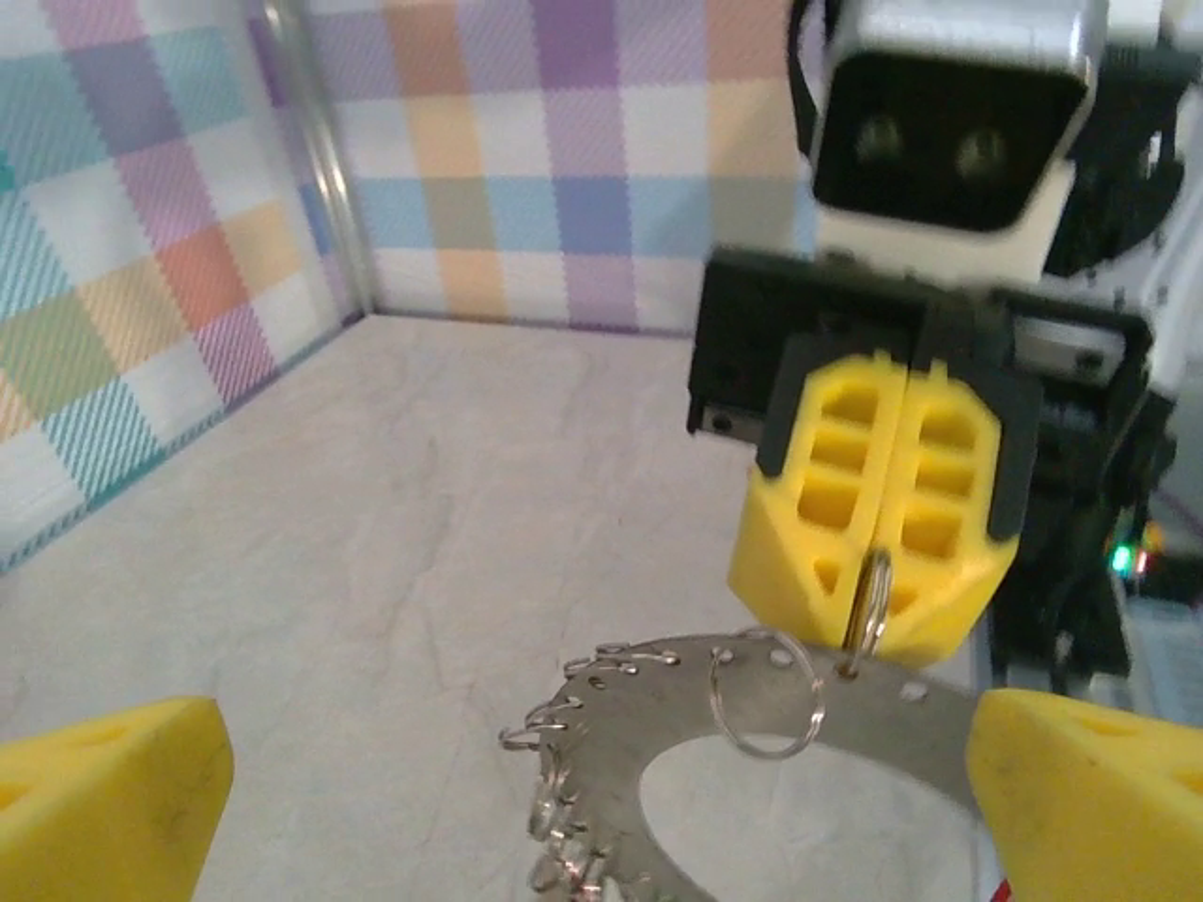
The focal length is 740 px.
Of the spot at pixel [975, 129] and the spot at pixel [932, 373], the spot at pixel [975, 129] is higher.
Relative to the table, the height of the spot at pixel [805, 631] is 10.3 inches.
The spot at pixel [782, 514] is 10.8 inches above the table.
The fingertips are 11.3 inches off the table.
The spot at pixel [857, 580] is 10.6 inches above the table.
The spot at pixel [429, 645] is 0.0 inches above the table.
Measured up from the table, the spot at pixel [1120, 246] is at 10.5 inches.
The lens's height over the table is 14.5 inches.
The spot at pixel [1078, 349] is 11.1 inches above the table.
